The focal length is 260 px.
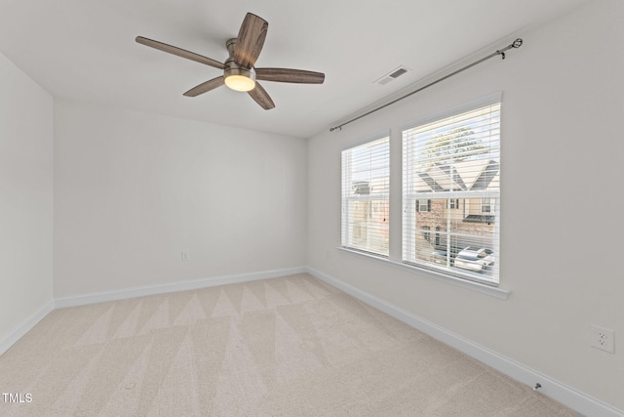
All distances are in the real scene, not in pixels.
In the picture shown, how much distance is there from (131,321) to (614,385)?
3.87 m

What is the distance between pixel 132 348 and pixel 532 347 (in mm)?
3142

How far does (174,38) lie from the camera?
1.94 meters

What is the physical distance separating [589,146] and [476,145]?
69 cm

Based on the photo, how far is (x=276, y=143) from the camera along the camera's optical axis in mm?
4473

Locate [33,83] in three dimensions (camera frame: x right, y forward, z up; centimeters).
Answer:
(-285, 262, 128)

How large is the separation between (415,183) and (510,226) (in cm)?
97

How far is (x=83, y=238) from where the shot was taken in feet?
10.5

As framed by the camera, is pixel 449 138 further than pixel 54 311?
No

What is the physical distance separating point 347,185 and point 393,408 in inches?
108

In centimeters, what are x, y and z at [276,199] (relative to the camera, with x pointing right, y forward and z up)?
(-63, 450, 15)

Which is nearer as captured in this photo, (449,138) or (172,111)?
(449,138)

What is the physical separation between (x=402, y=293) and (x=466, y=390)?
3.57ft

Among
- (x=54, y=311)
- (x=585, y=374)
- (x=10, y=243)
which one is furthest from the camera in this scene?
(x=54, y=311)

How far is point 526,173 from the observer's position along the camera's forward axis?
1.81 m

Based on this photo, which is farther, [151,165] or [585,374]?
[151,165]

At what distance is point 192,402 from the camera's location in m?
1.62

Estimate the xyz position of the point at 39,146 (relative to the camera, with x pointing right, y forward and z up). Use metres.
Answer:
(-2.94, 2.76, 0.66)

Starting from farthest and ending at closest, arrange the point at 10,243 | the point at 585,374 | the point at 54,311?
the point at 54,311, the point at 10,243, the point at 585,374

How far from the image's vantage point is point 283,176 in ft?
14.9

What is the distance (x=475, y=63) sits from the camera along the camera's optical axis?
2.04 metres

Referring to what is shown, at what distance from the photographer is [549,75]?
67.1 inches

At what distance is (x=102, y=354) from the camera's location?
84.2 inches
